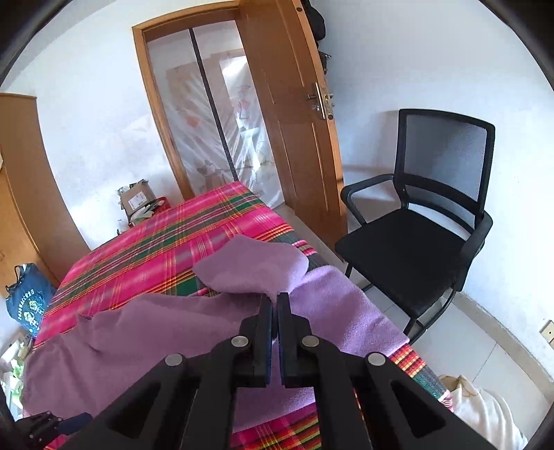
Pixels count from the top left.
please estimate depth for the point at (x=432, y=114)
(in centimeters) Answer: 51.3 centimeters
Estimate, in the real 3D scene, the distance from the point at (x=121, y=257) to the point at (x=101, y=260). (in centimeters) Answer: 12.1 centimeters
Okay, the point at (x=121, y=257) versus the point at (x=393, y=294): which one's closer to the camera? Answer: the point at (x=121, y=257)
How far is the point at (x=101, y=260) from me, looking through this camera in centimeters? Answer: 49.5 centimeters
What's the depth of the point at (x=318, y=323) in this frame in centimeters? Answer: 20.2 centimeters
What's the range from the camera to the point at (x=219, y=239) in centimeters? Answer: 39.7 centimeters
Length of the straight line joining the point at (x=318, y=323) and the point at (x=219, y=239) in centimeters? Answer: 26.2 centimeters
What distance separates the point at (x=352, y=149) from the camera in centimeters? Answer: 109.1 centimeters
